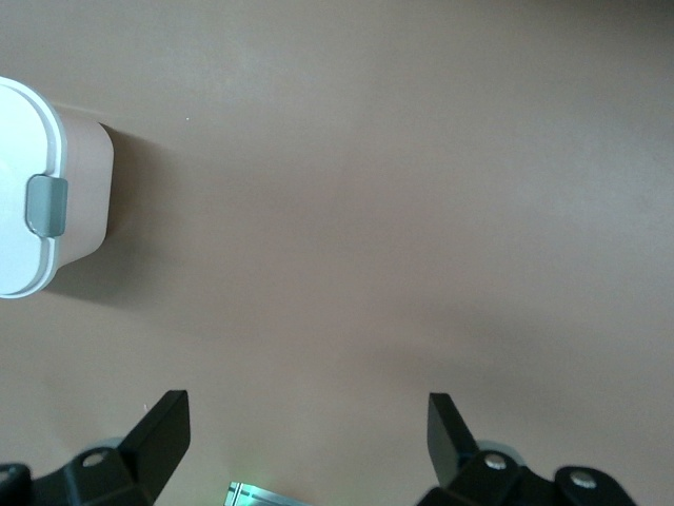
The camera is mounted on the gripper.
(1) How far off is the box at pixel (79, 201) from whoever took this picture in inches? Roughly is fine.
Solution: 19 inches.
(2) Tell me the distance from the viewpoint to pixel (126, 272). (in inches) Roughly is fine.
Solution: 24 inches.
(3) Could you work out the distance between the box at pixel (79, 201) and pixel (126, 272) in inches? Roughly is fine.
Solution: 6 inches.
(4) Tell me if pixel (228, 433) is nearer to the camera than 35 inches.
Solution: Yes.
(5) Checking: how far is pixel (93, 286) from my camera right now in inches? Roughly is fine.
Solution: 24 inches.
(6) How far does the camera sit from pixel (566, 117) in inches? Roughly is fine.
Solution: 21 inches.
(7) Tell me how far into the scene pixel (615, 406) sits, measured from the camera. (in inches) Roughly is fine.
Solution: 23 inches.
